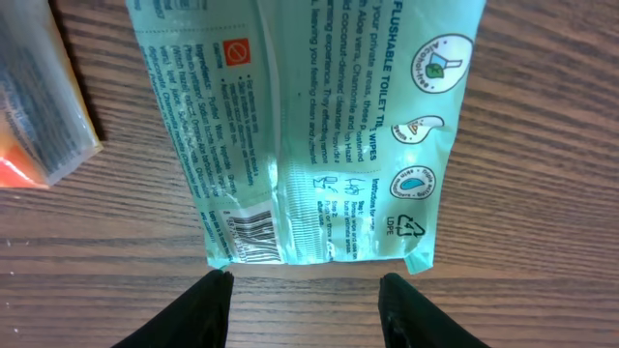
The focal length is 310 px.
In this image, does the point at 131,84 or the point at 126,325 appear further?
the point at 126,325

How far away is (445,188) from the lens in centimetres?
11.2

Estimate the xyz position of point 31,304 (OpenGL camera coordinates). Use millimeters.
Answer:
(-126, -61, -143)

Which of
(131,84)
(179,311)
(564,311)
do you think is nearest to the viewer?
(179,311)

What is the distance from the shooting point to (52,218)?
4.56 inches

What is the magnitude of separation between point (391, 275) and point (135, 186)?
8.9cm

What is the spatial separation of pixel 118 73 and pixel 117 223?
5.8 cm

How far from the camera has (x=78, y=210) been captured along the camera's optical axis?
0.11 metres

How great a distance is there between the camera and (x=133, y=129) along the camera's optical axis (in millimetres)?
98

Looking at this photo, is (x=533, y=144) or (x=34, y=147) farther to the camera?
(x=533, y=144)

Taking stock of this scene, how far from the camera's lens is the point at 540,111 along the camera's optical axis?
98 millimetres

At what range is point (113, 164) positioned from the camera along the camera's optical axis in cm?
10.4

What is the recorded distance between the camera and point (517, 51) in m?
0.09

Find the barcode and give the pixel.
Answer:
(251, 237)

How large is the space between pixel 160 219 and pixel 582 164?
15.3 cm

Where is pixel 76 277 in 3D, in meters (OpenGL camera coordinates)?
(-0.099, -0.045, -0.133)

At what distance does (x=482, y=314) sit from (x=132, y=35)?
0.18 meters

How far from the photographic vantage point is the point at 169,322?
0.06 m

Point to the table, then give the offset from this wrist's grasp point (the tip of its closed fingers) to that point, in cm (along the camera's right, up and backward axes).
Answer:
[522,289], offset (10.0, -1.9, -4.9)

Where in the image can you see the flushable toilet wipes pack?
(320, 135)
